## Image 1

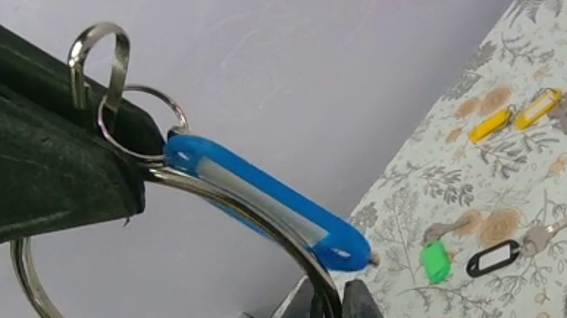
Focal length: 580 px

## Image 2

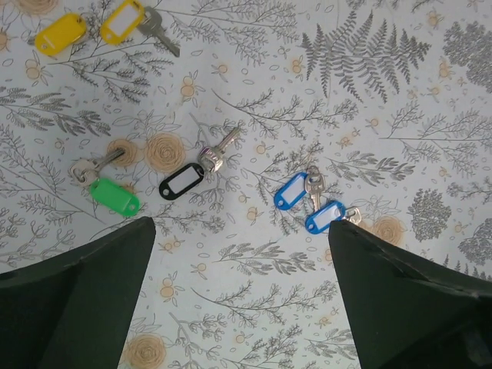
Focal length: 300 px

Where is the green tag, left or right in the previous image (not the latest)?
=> right
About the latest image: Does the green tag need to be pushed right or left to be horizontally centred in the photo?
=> right
